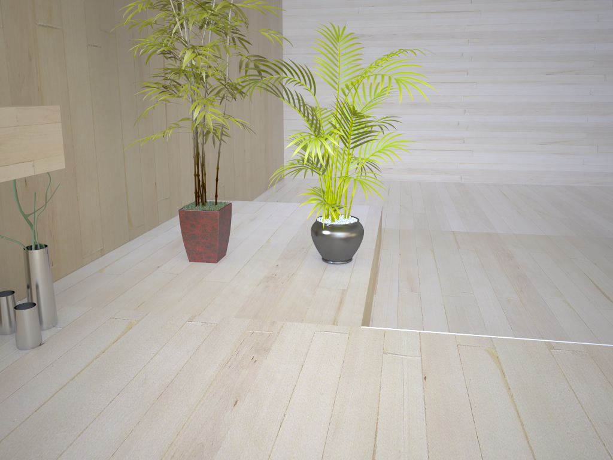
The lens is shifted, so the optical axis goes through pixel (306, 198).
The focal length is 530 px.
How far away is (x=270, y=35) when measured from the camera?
5.91 m

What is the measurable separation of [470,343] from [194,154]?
1.49m

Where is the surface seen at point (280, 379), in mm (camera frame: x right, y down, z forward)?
(-75, 521, 1524)

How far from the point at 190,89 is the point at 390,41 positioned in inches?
172

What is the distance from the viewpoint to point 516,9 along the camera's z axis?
6.00 m

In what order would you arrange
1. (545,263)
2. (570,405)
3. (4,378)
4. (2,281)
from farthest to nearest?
(545,263), (2,281), (4,378), (570,405)

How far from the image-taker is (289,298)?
2123 millimetres

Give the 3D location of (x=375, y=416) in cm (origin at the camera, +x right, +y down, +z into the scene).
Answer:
(17, 56, 135)

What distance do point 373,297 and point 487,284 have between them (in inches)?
28.0

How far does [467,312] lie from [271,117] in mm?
3950

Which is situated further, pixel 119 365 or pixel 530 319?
pixel 530 319

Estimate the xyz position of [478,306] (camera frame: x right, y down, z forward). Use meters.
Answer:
(0.88, 0.56, 2.71)

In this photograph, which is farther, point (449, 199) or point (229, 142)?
point (449, 199)

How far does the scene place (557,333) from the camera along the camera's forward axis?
7.88 ft

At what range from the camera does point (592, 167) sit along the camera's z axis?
20.3 ft

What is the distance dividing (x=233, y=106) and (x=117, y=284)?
269 cm

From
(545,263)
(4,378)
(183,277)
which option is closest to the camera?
(4,378)

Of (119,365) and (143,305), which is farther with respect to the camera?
(143,305)

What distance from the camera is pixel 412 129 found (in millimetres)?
6457

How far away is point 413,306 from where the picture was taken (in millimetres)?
2715

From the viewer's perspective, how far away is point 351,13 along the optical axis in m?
6.32

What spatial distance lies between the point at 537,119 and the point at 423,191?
166cm

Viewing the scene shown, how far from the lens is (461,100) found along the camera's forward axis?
248 inches
